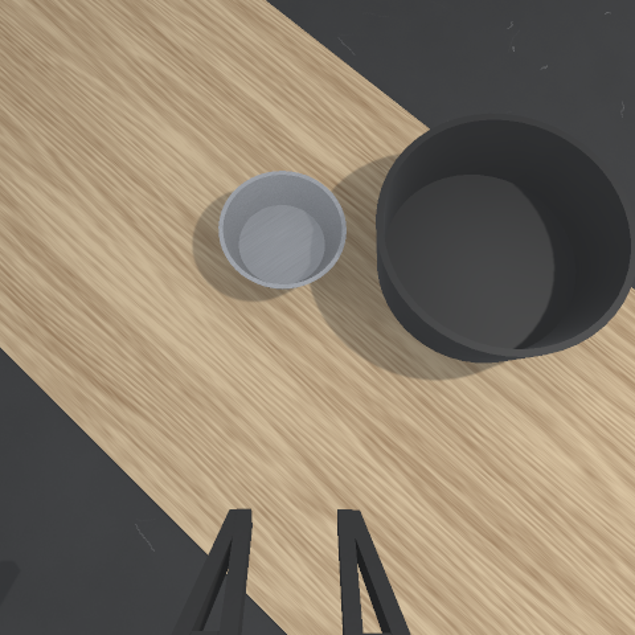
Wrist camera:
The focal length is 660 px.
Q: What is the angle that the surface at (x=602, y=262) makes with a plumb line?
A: 9 deg
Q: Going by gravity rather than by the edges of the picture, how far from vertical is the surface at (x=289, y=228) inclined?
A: 90 deg
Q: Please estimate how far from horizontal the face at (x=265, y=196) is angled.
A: 71 deg
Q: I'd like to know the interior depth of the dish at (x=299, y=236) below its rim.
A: 1.8 cm
